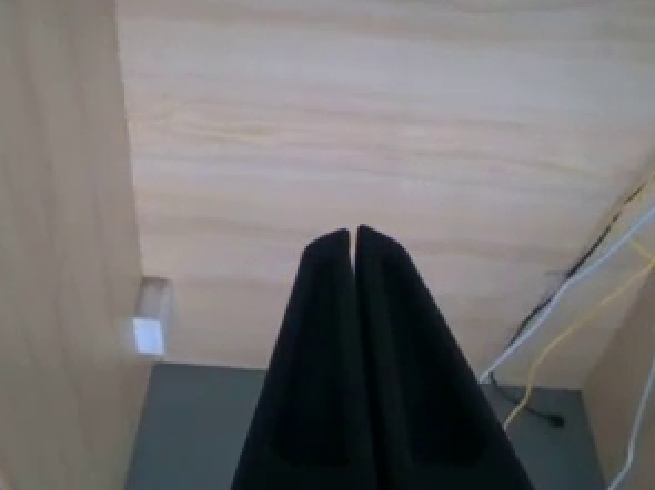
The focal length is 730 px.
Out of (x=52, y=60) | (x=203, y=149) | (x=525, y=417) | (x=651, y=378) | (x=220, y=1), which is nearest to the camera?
(x=52, y=60)

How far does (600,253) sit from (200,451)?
0.651 meters

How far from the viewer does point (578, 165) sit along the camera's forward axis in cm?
96.6

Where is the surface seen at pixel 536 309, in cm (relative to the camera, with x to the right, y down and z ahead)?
(31.9, 10.2, 115.2)

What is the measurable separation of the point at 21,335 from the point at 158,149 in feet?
1.315

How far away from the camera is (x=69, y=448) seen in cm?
76.7

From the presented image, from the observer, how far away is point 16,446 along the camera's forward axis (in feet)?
1.975

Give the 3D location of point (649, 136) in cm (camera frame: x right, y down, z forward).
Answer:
(39.2, -13.0, 93.6)

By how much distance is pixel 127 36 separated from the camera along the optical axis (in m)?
0.835

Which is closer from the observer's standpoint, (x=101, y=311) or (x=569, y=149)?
(x=101, y=311)

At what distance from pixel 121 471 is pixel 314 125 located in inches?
21.90

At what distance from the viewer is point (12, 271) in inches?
22.09

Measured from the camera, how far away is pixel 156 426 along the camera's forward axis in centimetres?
114.8

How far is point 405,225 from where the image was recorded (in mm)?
1037

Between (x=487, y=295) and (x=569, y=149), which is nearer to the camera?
(x=569, y=149)

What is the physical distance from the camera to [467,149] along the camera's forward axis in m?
0.946

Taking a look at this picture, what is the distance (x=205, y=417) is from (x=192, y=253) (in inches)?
10.99
